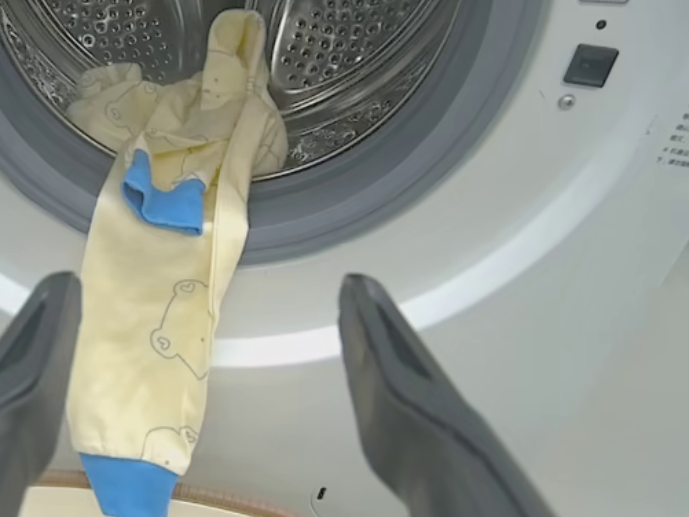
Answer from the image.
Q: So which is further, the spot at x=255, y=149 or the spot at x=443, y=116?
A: the spot at x=255, y=149
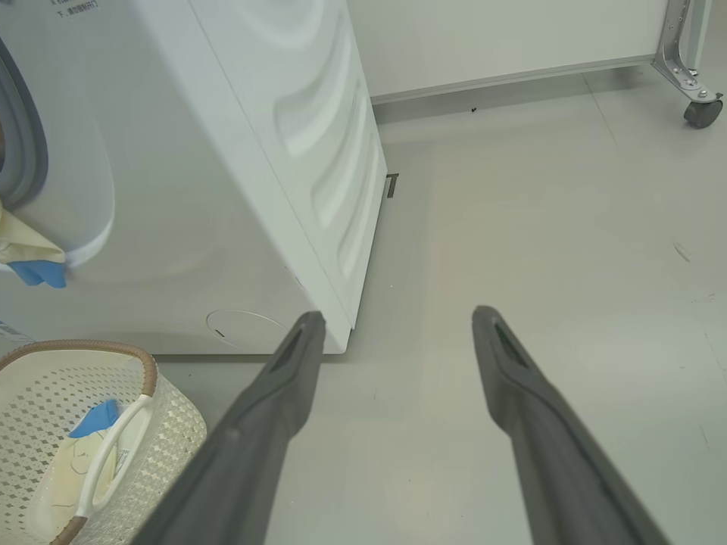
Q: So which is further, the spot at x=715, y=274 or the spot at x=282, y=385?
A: the spot at x=715, y=274
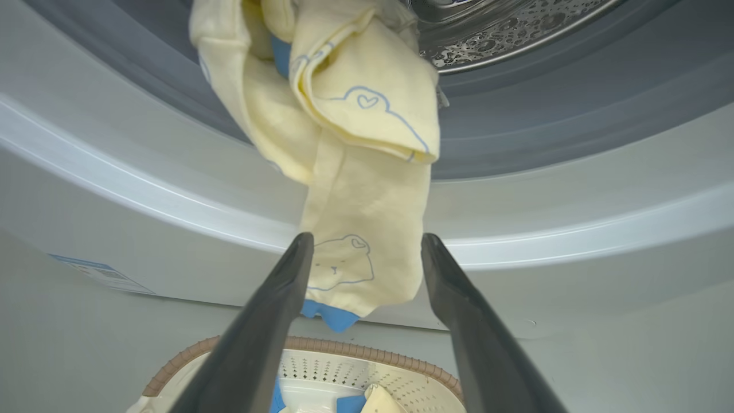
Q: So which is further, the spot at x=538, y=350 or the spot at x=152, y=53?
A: the spot at x=538, y=350
